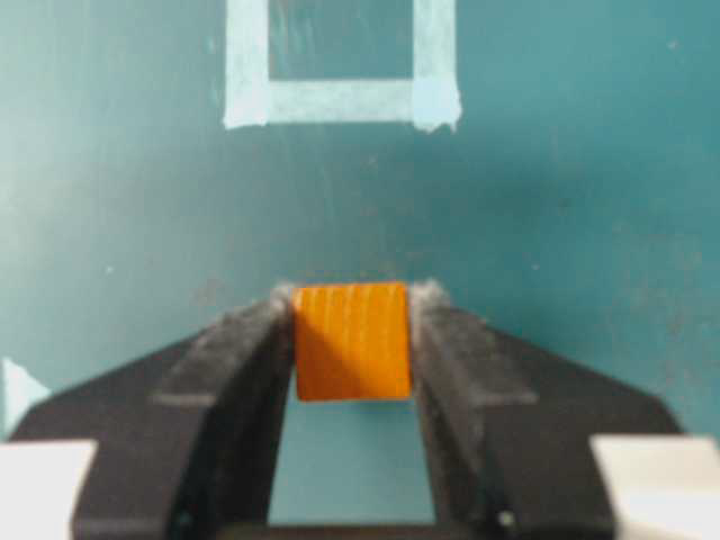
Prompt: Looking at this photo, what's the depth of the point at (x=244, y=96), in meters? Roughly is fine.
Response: roughly 0.20 m

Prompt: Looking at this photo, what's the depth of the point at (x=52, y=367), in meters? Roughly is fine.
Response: roughly 0.19 m

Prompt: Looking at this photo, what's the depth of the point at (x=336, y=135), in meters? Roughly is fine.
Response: roughly 0.20 m

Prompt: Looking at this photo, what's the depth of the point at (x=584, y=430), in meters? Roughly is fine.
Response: roughly 0.08 m

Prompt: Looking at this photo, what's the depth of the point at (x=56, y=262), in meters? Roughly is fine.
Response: roughly 0.20 m

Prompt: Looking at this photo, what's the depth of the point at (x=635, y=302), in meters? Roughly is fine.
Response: roughly 0.20 m

